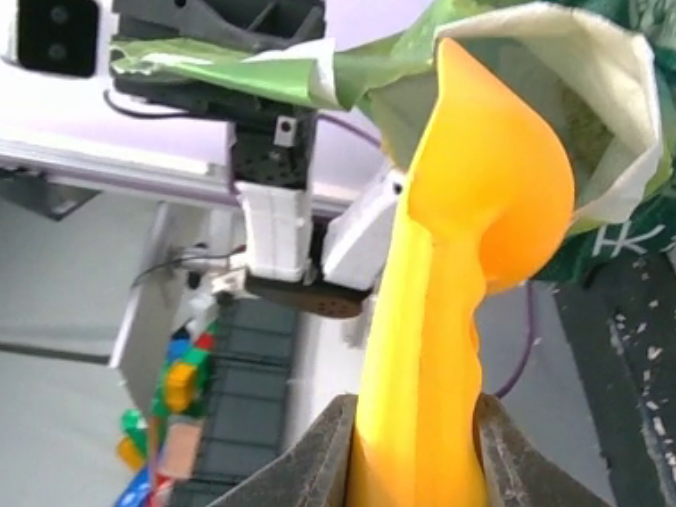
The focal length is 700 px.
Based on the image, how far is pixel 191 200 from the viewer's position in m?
0.919

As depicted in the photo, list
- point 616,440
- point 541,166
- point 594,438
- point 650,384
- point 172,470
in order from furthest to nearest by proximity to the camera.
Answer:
point 172,470
point 594,438
point 616,440
point 650,384
point 541,166

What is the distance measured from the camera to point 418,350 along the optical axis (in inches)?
5.27

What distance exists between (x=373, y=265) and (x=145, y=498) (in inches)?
90.02

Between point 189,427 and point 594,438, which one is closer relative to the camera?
point 594,438

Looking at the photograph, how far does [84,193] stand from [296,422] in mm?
1975

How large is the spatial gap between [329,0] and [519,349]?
440 millimetres

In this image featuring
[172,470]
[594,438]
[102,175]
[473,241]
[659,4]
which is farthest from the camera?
[172,470]

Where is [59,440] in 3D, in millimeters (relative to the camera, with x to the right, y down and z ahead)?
(-1143, 775, 2985)

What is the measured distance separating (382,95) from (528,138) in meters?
0.091

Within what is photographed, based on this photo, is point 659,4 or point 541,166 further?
point 659,4

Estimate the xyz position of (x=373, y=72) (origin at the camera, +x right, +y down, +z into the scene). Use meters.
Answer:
(0.014, -0.066, 0.265)

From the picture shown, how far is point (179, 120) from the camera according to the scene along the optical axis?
897 millimetres

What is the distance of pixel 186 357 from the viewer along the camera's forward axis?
9.850ft

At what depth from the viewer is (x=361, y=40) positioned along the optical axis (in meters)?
0.824

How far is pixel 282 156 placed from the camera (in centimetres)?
51.1

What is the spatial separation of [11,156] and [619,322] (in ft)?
2.431

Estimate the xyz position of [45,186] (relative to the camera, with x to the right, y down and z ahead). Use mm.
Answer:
(-355, -80, 917)

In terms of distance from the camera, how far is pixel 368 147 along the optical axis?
2.968 ft

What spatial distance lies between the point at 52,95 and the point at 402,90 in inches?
28.64

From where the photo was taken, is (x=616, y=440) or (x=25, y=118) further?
(x=25, y=118)

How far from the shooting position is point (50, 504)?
2767 mm

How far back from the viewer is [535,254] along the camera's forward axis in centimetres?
19.1
